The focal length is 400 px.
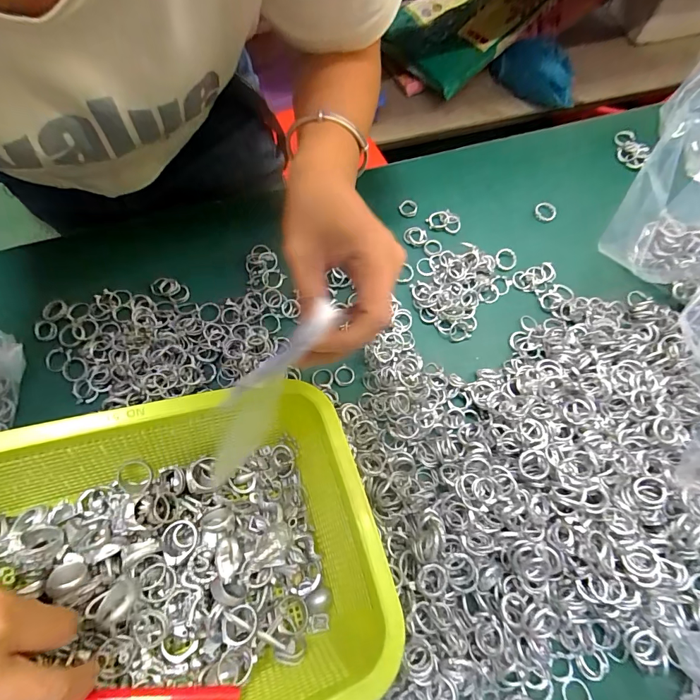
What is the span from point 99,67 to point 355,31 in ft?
0.56

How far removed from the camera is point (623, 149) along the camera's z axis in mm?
495

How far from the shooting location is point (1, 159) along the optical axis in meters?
0.23

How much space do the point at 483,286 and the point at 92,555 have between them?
0.41 metres

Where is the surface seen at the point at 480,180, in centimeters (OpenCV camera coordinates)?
(16.4, -21.3, 49.7)

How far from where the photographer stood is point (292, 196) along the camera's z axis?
225 millimetres

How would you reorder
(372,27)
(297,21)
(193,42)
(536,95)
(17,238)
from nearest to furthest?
(193,42) → (297,21) → (372,27) → (536,95) → (17,238)

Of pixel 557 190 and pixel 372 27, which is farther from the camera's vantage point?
pixel 557 190

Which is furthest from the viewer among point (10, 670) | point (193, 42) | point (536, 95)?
point (536, 95)

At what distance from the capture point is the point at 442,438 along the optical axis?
0.38 meters

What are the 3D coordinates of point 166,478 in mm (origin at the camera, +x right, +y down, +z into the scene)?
(-135, 95, 291)

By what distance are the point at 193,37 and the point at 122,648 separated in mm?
364

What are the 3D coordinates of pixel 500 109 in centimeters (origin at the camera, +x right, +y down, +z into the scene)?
(46.3, -74.1, 121.6)

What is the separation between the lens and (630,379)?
363 mm

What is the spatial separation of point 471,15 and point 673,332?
1.26 meters

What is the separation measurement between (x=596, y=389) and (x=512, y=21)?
4.067 ft

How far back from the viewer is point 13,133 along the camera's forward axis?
22.5 cm

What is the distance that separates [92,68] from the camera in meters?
0.22

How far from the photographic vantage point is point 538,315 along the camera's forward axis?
0.42m

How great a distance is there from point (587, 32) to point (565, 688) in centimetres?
185.7

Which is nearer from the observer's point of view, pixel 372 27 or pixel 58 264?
pixel 372 27

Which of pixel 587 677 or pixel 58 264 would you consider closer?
pixel 587 677

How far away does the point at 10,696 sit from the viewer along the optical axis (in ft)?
0.54
